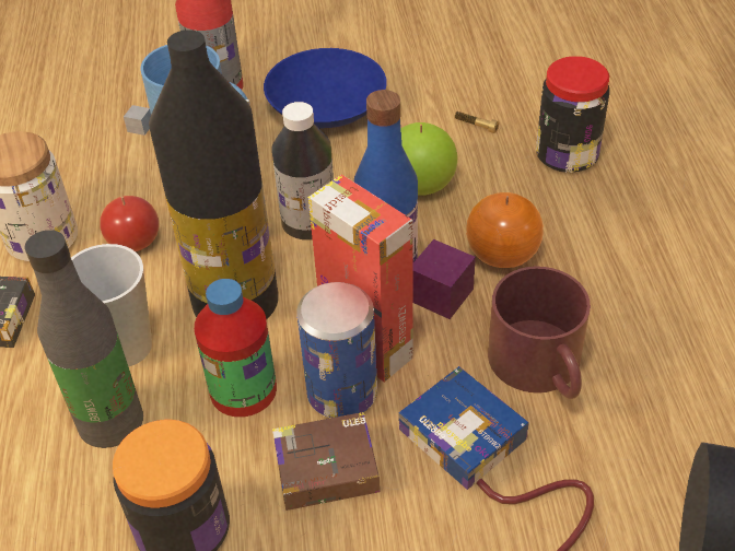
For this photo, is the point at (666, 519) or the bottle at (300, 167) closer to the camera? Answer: The point at (666, 519).
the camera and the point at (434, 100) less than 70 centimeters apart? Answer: Nope.
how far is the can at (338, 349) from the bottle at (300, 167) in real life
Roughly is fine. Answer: Around 24 centimeters.
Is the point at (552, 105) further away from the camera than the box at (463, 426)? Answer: Yep.
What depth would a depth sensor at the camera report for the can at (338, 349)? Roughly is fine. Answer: Around 87 centimeters.
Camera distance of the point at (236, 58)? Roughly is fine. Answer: Around 126 centimeters.
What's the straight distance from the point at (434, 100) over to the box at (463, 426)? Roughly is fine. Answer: Around 51 centimeters.
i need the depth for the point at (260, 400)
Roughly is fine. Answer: Around 95 centimeters.
